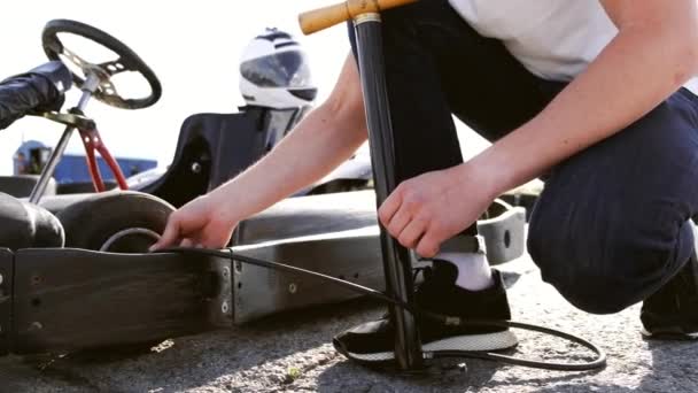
the white sock at (470,269) depth estimate (m): 1.91
the black rubber hose at (425,313) distance from the white sock at (470,269) (m): 0.14
sensor-to-white helmet distance (m): 3.94
front-most of the black racing seat at (217,151), the black sneaker at (436,332): black sneaker
